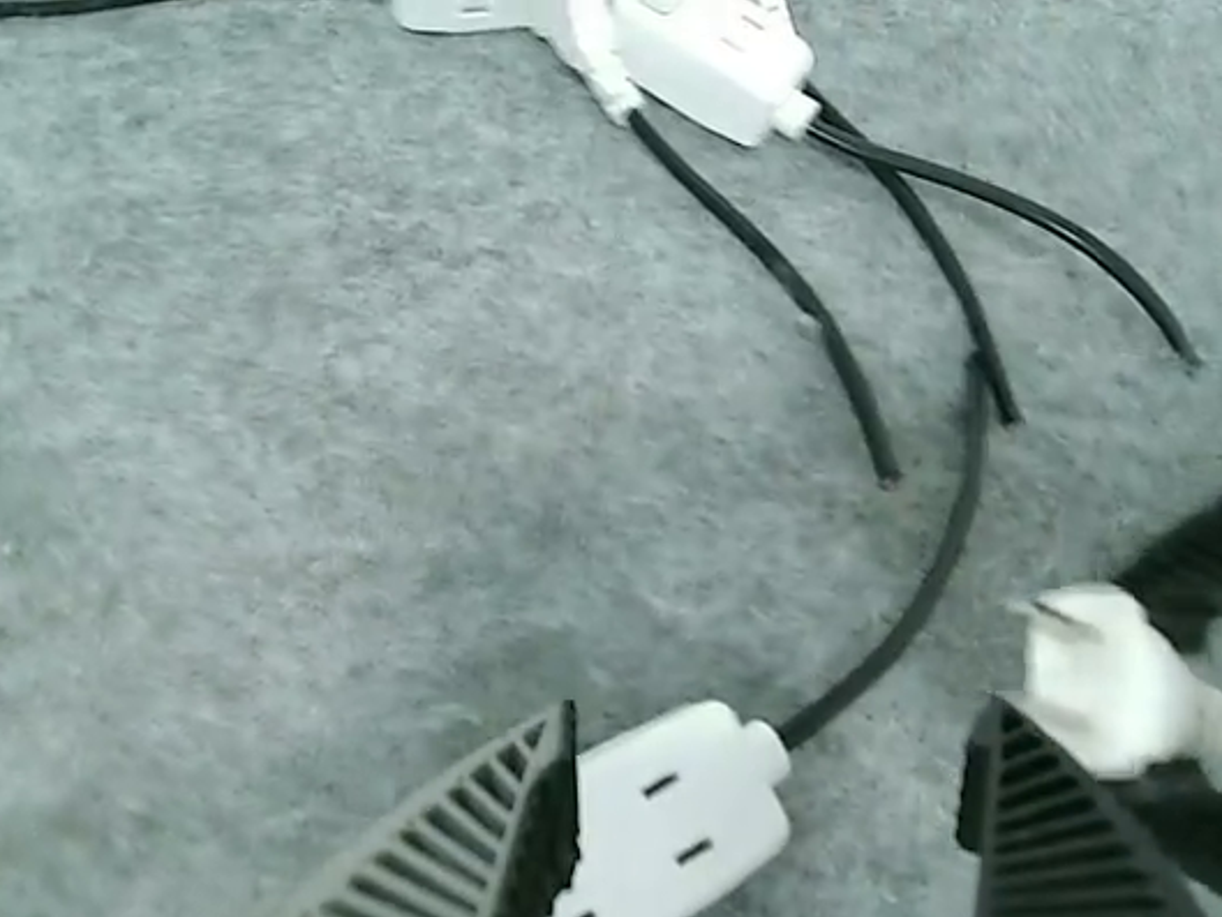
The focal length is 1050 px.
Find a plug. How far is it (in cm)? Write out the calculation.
Pixel: (682, 816)
Edges: (586, 754), (694, 915)
Span in the image = √((694 - 586)² + (915 - 754)²) = 194 px
Actual span ≈ 3.0 cm
Depth = focal length · actual span / span in the image = 1050 · 3.0 / 194 = 16.2 cm
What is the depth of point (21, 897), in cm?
14.5
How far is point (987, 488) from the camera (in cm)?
20.5
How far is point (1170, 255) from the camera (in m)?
0.23
